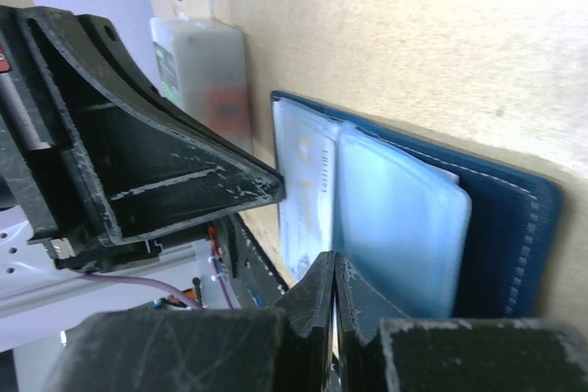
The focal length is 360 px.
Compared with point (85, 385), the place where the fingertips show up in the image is higher.
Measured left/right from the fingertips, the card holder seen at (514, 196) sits 43 mm right.
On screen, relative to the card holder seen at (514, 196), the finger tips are lower.
